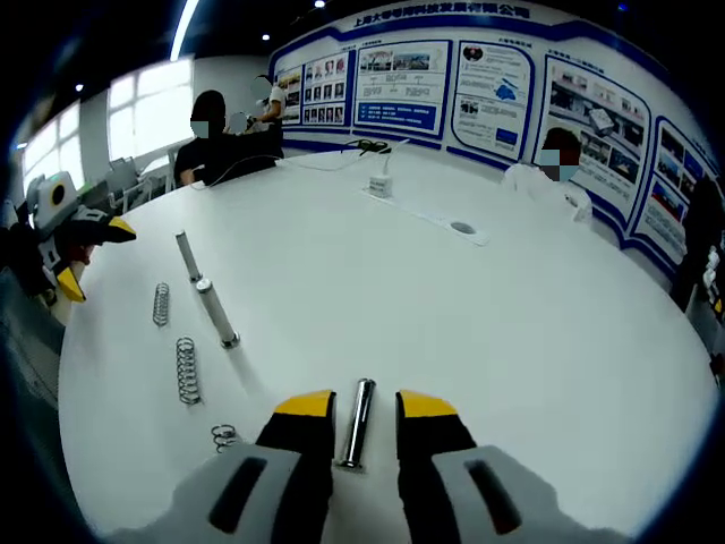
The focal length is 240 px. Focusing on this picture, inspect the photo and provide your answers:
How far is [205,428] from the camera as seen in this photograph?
102 mm

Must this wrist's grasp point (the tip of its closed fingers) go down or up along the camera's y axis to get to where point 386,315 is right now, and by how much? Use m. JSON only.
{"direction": "up", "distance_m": 0.032}

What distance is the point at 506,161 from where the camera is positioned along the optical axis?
152.7 cm

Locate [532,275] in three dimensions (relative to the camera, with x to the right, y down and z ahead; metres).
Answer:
(0.221, -0.006, 0.261)

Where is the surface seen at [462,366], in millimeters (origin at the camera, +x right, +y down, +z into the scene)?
(71, 64, 158)

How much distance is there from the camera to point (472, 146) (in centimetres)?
167.5

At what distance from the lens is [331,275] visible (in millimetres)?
232

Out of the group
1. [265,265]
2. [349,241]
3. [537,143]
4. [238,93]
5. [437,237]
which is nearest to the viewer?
[265,265]

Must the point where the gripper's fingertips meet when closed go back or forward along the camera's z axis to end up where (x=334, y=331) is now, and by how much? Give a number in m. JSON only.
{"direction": "forward", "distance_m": 0.053}

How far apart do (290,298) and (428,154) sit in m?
2.29

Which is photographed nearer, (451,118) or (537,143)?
(537,143)

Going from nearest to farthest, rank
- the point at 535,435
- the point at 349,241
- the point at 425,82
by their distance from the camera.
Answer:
the point at 535,435, the point at 349,241, the point at 425,82

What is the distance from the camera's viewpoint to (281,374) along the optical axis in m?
0.14

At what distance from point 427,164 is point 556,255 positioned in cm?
60.0

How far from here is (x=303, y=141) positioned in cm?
324.5

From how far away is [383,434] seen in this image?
118mm

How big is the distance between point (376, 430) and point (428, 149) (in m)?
2.38

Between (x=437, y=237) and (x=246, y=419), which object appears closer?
(x=246, y=419)

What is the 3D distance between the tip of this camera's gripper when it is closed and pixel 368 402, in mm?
10

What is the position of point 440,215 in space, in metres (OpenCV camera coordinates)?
(0.125, -0.109, 0.380)

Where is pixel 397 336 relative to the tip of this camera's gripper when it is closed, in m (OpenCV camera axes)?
(0.019, -0.019, 0.053)

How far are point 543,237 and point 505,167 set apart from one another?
5.424 ft

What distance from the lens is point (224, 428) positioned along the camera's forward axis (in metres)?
0.11

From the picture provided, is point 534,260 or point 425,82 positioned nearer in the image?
point 534,260

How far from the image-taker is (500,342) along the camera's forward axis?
0.18 meters

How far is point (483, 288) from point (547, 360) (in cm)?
10.5

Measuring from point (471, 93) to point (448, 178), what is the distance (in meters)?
1.62
